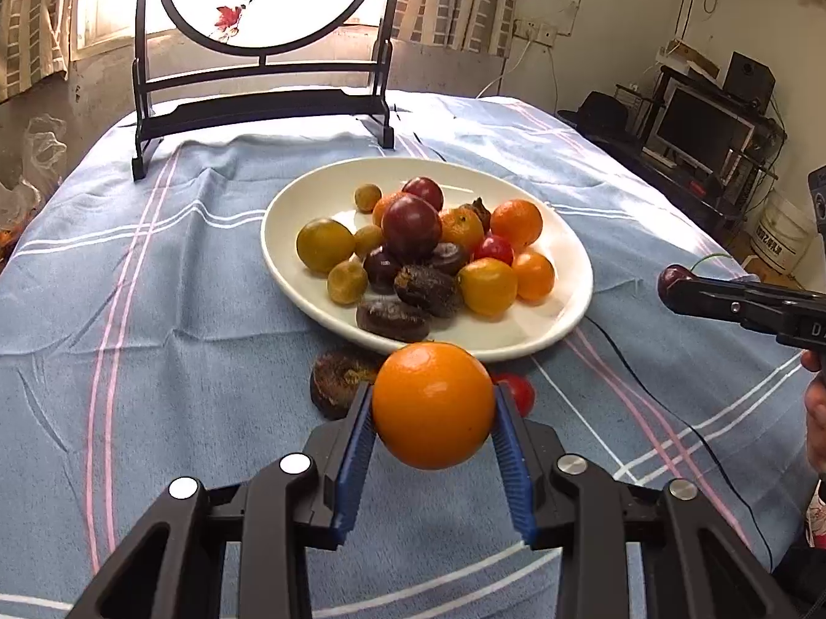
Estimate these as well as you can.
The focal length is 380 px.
If the orange located at (434, 394) and the dark wrinkled fruit located at (421, 286) were towed in a line straight toward the camera, would the dark wrinkled fruit located at (421, 286) be in front?
Answer: no
Suppose the dark wrinkled fruit located at (421, 286) and the orange located at (434, 394) were aligned directly in front of the lens, one behind the other. Which would be hidden, the dark wrinkled fruit located at (421, 286) or the orange located at (434, 394)?
Answer: the dark wrinkled fruit
If you slide a sheet of paper down over the printed photo from its top edge, which of the orange located at (434, 394) or the dark wrinkled fruit located at (421, 286) gets hidden first?
Answer: the dark wrinkled fruit
